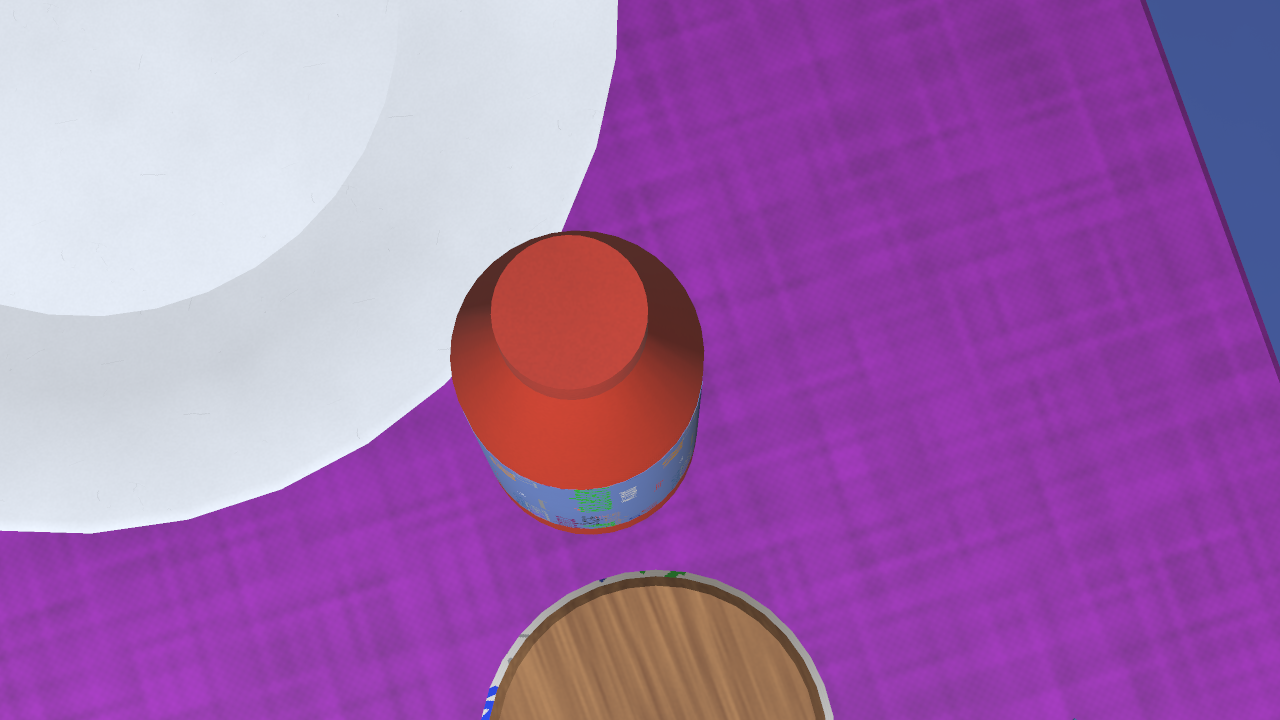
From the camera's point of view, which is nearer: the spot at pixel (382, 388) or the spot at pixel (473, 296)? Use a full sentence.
Looking at the spot at pixel (382, 388) and the spot at pixel (473, 296), what sits nearer the lens is the spot at pixel (473, 296).

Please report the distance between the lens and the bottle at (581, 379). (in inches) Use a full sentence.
From the viewpoint of this photo, the bottle at (581, 379) is 19.3 inches away.

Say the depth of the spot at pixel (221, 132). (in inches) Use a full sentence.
The spot at pixel (221, 132) is at a depth of 25.9 inches.

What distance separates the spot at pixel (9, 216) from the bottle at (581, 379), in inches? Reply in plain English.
Straight-line distance, the spot at pixel (9, 216) to the bottle at (581, 379): 8.8 inches.

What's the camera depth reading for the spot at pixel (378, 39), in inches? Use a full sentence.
Judging by eye, the spot at pixel (378, 39) is 26.1 inches from the camera.

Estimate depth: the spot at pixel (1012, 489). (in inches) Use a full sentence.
The range from the camera to the spot at pixel (1012, 489) is 25.4 inches.

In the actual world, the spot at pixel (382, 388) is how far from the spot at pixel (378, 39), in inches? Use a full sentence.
Measured point to point, the spot at pixel (382, 388) and the spot at pixel (378, 39) are 3.7 inches apart.

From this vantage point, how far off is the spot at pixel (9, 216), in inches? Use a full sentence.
The spot at pixel (9, 216) is at a depth of 25.8 inches.

